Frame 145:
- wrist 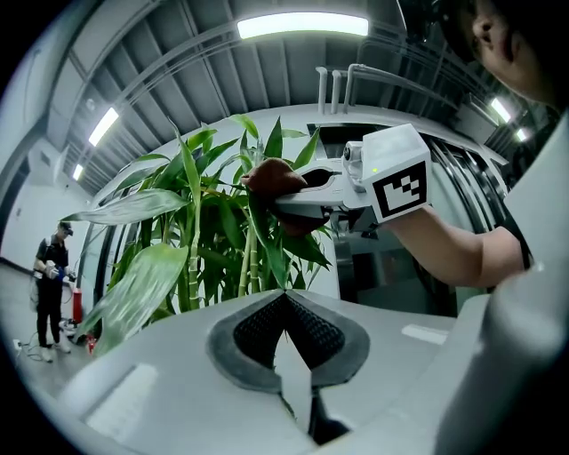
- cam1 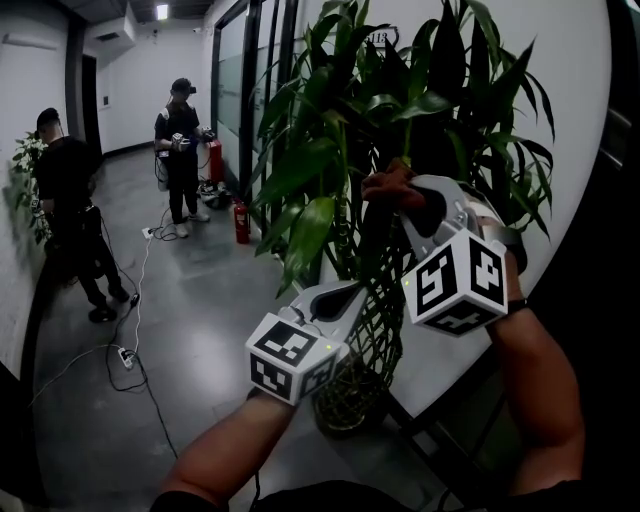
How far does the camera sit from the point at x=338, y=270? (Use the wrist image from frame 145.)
23.3 inches
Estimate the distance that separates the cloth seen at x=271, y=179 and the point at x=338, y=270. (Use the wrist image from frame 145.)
22.8 inches
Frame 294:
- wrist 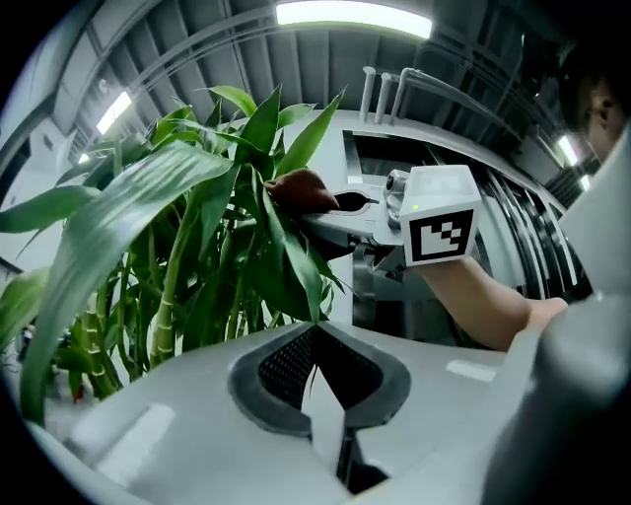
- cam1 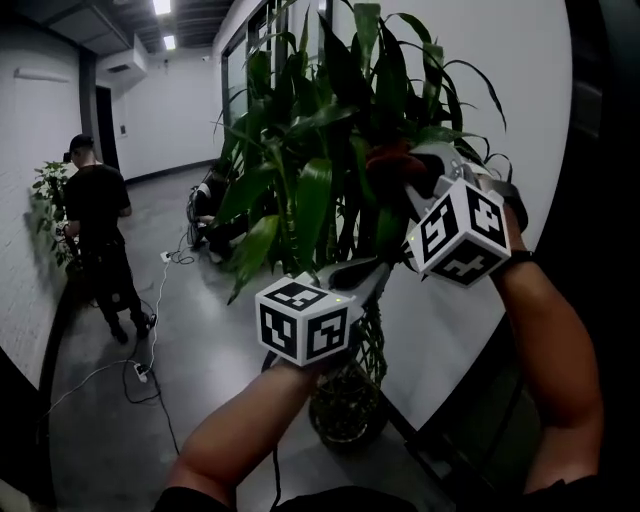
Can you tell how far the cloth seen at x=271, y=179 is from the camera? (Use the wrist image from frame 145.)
6.4 inches
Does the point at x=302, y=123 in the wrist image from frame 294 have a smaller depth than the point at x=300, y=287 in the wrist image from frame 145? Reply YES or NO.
NO
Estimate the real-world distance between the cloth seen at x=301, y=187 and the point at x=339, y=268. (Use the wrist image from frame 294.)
17.6 inches
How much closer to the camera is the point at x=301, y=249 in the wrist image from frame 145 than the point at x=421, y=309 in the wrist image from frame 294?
8.2 inches
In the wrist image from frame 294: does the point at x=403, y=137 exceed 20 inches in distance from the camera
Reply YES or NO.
YES
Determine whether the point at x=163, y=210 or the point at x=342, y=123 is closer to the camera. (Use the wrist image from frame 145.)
the point at x=163, y=210
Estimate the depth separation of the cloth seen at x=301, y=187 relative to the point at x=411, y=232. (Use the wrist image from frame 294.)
1.9 inches
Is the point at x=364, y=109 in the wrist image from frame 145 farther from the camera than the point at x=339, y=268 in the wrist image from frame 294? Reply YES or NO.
YES
